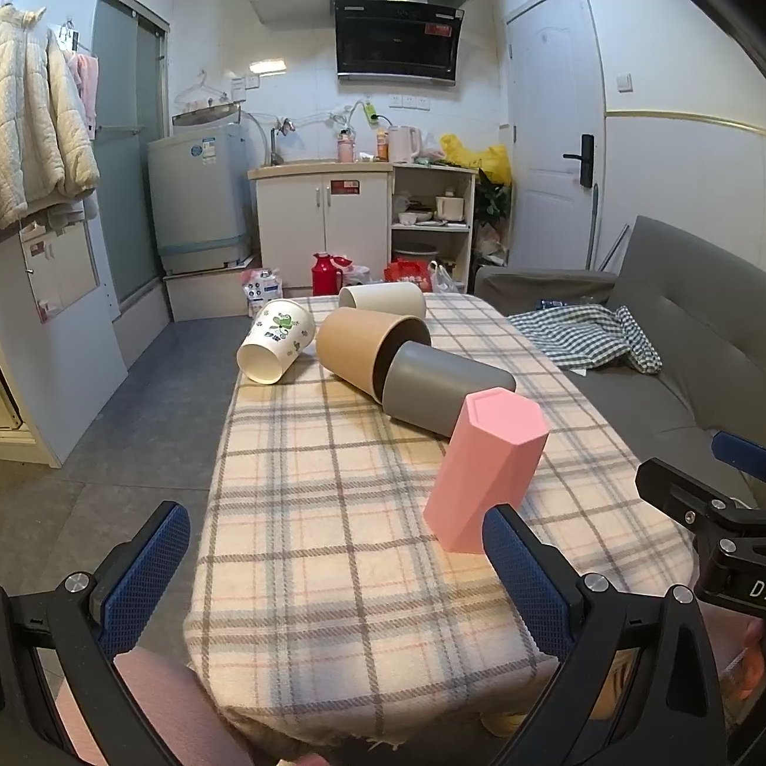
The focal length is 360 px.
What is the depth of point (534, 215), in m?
1.574
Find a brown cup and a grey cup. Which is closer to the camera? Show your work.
Brown cup: pixel (356, 344), depth ≈ 32.3 cm
Grey cup: pixel (428, 384), depth ≈ 28.2 cm
Depths: 28.2 < 32.3
Answer: grey cup
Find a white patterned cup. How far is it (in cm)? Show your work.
Pixel: (281, 333)
Opposite edges: (245, 374), (303, 306)
Size in the image = √((303 - 245)² + (374 - 306)²) = 89 px
Real size ≈ 10.0 cm
Distance from the camera = focal length × real size / size in the image = 360 × 10.0 / 89 = 40.4 cm
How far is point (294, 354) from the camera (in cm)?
38.6
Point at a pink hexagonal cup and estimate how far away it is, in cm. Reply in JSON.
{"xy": [497, 445], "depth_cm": 17.2}
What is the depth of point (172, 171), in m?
1.443
